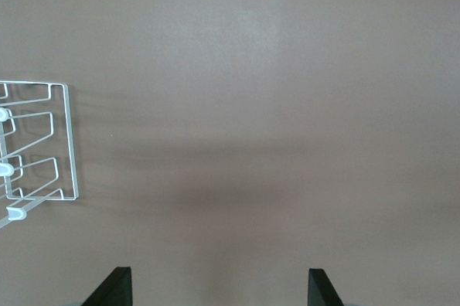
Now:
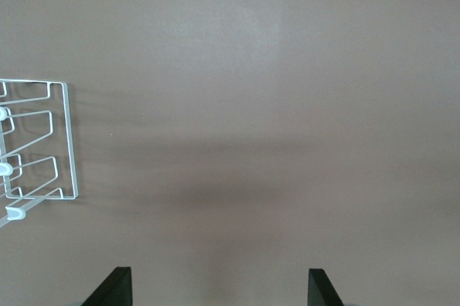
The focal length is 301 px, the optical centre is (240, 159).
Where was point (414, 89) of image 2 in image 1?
[412, 89]
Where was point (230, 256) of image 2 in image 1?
[229, 257]
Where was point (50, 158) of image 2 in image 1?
[51, 159]
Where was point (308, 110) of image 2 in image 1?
[307, 110]
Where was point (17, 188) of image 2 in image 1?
[18, 188]
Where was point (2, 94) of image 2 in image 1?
[4, 96]
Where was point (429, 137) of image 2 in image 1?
[427, 137]
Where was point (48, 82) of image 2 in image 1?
[49, 83]
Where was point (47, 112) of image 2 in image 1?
[48, 113]
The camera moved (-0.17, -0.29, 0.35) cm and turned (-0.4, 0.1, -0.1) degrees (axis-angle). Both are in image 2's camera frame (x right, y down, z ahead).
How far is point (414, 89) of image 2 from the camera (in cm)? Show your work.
Match in image 1: (412, 89)
Lens distortion: small
Corrected for the turn = (412, 89) rotated by (0.4, -0.1, 0.1) degrees = (412, 87)
Disparity in x = 412 - 414 = -2 px, too small to triangulate
Estimated depth ~ 56.8 cm
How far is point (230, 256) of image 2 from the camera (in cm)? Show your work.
Match in image 1: (229, 257)
Lens distortion: small
Corrected for the turn = (229, 257) rotated by (0.4, -0.1, 0.1) degrees = (228, 255)
Disparity in x = 228 - 230 = -2 px, too small to triangulate
Estimated depth ~ 65.1 cm
